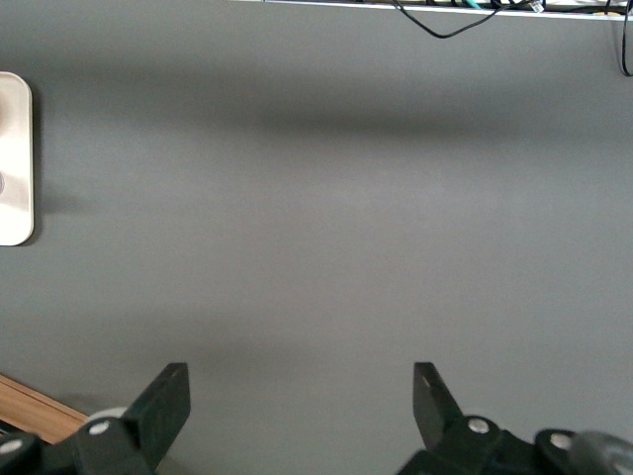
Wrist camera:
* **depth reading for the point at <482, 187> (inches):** 24
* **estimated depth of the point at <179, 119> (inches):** 23
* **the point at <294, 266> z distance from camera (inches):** 24
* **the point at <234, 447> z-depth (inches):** 25
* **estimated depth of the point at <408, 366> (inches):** 25
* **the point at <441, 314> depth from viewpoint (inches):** 25
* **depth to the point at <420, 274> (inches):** 24
